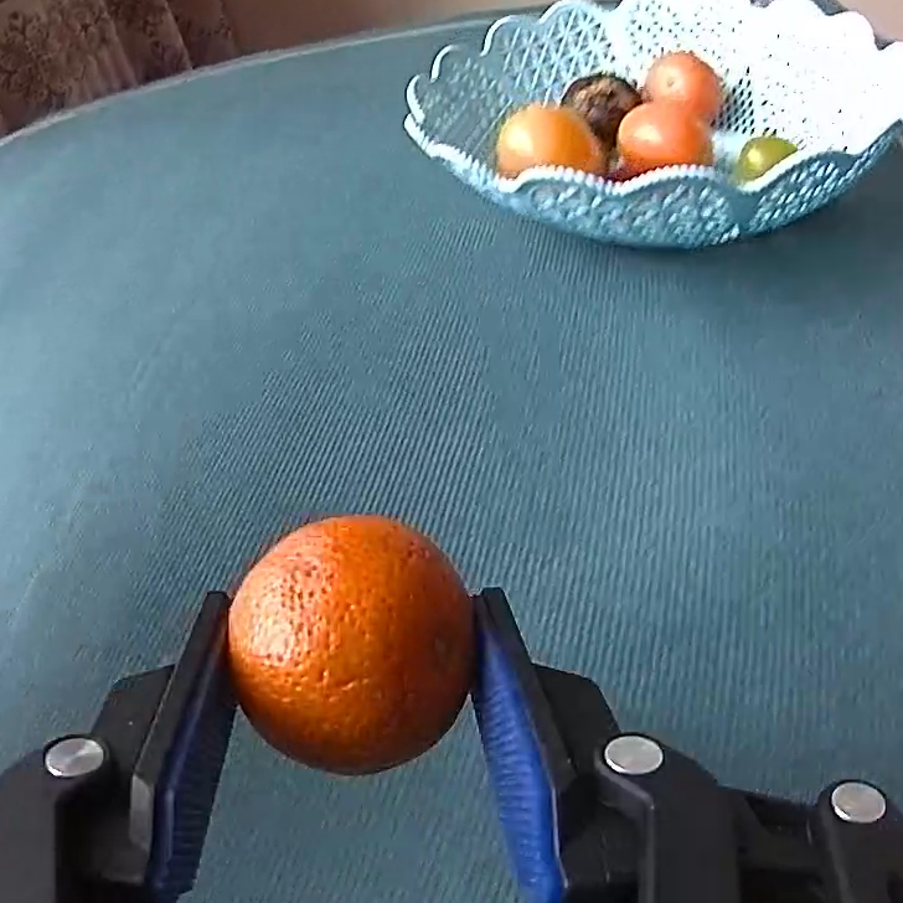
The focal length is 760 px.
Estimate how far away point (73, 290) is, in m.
0.388
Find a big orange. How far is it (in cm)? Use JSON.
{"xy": [350, 619], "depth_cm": 10.1}
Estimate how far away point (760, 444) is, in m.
0.194
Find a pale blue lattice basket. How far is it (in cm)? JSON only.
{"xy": [811, 76], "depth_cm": 28.7}
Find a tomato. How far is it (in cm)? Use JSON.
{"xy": [681, 76], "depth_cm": 30.7}
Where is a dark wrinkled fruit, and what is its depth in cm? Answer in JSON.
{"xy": [598, 98], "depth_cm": 32.2}
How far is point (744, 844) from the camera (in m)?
0.064
